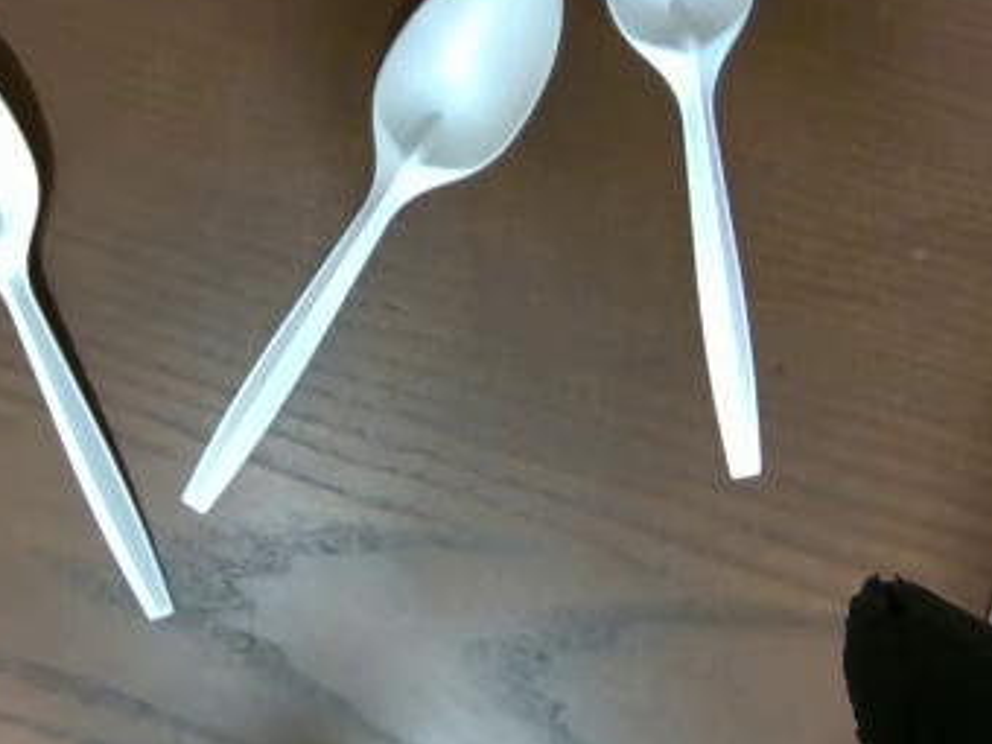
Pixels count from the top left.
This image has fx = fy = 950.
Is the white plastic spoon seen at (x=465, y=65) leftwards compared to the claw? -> nope
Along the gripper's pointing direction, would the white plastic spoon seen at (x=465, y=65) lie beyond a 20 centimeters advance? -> nope
